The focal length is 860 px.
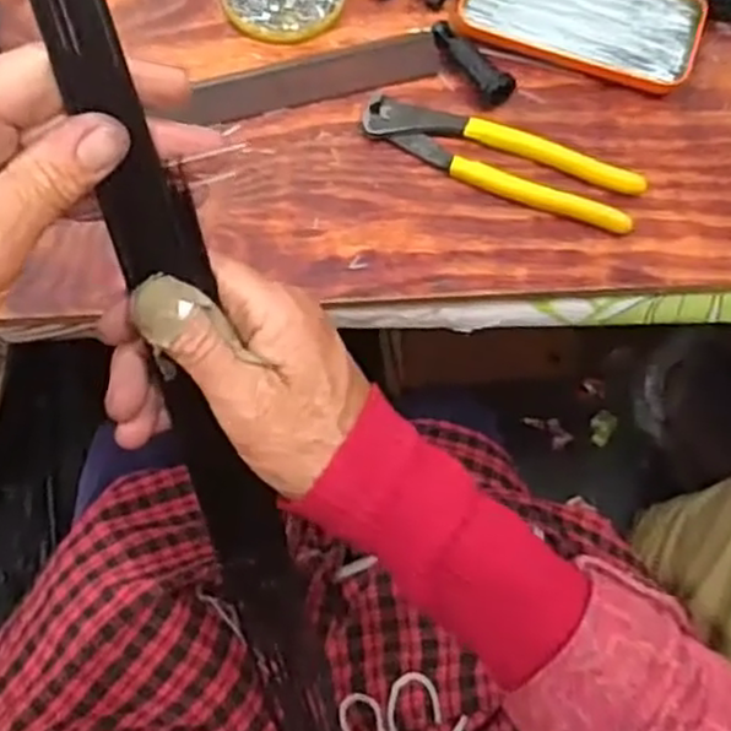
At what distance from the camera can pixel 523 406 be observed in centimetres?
126.2

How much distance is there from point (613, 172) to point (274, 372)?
0.291m

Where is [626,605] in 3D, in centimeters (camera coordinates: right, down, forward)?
(9.2, 8.4, 34.3)

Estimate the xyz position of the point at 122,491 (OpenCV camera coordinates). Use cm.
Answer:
(-18.7, 9.0, 64.7)

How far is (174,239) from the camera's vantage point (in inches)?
11.96

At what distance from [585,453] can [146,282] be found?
1027mm

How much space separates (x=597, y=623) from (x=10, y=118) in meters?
0.266

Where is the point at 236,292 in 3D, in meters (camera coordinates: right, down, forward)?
(-0.051, -0.030, 0.322)

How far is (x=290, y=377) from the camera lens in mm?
316

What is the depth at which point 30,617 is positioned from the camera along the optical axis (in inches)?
23.74

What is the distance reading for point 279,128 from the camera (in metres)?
0.515

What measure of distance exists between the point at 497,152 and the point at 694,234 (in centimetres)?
12.2

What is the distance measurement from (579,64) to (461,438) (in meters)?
0.291

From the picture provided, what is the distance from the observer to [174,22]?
537 millimetres

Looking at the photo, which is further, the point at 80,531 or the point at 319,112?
the point at 80,531

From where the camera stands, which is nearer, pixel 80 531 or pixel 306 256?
pixel 306 256

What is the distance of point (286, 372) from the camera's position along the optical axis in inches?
12.48

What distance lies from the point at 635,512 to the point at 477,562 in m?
0.964

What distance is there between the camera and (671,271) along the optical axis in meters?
0.507

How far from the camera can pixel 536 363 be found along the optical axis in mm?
1267
